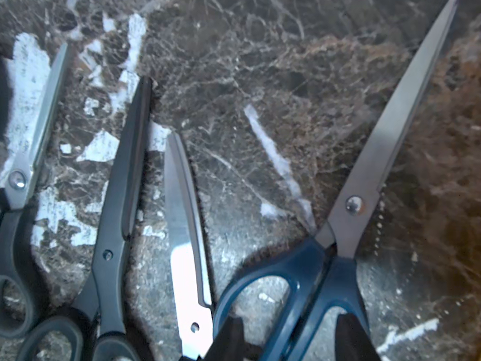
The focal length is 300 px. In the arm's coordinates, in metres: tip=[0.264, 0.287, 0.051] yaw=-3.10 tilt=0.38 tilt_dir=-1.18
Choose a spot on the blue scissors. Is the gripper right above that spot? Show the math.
Blue scissors: at (319, 277)
Spot straight below the gripper: (295, 287)
Gap right in the image ≈ 0.010 m
Gap up in the image ≈ 0.003 m
Image right, in the arm's axes = (cos(yaw), sin(yaw)) = (cos(-3.10), sin(-3.10)) = (-0.999, -0.042)
Image up, in the arm's axes = (-sin(yaw), cos(yaw)) = (0.042, -0.999)
Move = gap right · image right + gap up · image up = 0.010 · (-0.999, -0.042) + 0.003 · (0.042, -0.999) = (-0.010, -0.003) m
New position = tip + move = (0.264, 0.287) + (-0.010, -0.003) = (0.254, 0.284) m
Length of the move = √((-0.010)² + (-0.003)²) = 0.010 m
Lined up (within 0.02 m)? 0.010 < 0.02, so yes
